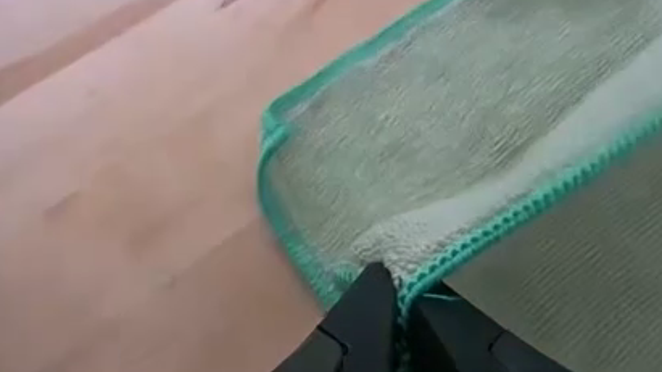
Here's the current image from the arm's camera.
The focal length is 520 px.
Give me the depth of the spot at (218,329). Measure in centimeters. 16.0cm
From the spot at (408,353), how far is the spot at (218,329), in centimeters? 8.8cm
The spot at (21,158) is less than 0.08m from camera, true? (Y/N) N
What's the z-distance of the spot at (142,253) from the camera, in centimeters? 16.8cm
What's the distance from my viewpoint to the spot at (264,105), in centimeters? 18.1cm
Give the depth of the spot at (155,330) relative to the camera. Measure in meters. 0.161m
